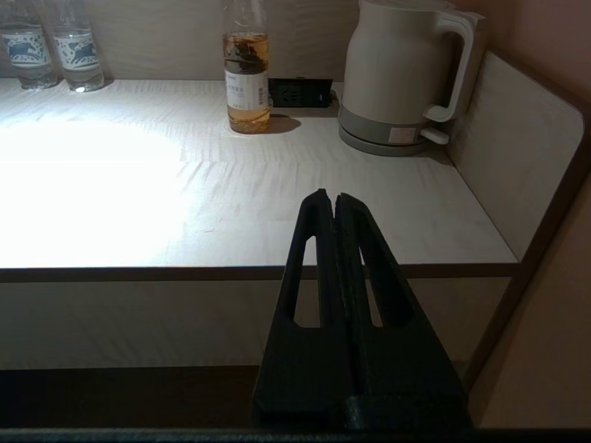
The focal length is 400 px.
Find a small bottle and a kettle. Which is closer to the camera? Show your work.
Small bottle: at (83, 72), depth ≈ 69.7 cm
Kettle: at (398, 66), depth ≈ 48.9 cm
Comparison: 48.9 < 69.7
Closer to the camera: kettle
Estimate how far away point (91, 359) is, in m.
0.45
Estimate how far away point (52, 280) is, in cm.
37.6
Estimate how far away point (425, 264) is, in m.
0.40
